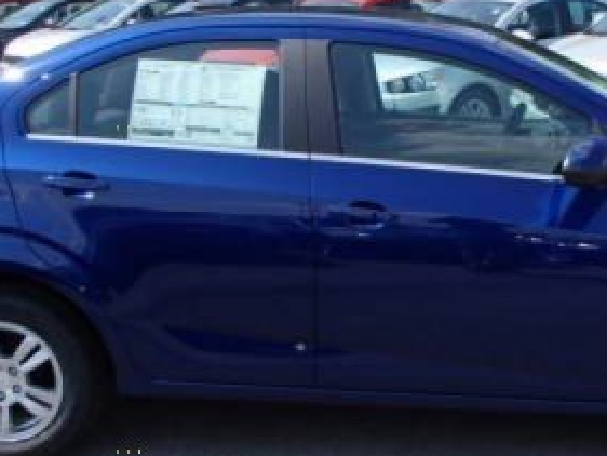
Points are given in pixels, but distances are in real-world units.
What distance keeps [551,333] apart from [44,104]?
6.69 feet

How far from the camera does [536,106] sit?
4324 millimetres

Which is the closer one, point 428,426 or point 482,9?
point 428,426

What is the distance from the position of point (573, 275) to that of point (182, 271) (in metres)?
1.38

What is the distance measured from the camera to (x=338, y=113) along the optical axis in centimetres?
440

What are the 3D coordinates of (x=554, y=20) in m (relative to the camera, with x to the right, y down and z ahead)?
(2.92, -2.42, 14.13)

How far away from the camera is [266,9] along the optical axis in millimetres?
4732

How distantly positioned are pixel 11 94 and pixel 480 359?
200 centimetres

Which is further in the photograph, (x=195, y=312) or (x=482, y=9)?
(x=482, y=9)

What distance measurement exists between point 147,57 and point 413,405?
1.62m

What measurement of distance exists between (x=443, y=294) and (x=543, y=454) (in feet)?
2.77

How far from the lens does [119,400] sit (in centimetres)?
534

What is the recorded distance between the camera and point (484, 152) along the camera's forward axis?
433 cm

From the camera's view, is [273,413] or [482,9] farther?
[482,9]

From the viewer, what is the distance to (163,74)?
4575mm

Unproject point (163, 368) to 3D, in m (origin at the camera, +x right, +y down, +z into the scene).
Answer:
(-0.51, 0.51, 4.51)

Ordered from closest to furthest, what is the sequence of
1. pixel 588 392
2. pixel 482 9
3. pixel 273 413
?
pixel 588 392
pixel 273 413
pixel 482 9

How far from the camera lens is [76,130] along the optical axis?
4569 millimetres

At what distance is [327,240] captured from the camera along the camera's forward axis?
4.28 metres

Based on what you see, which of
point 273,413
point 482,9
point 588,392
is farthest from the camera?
point 482,9

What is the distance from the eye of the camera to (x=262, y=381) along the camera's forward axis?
447 cm

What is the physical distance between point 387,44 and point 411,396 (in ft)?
4.18

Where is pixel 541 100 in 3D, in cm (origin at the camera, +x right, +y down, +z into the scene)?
(85, -45, 433)
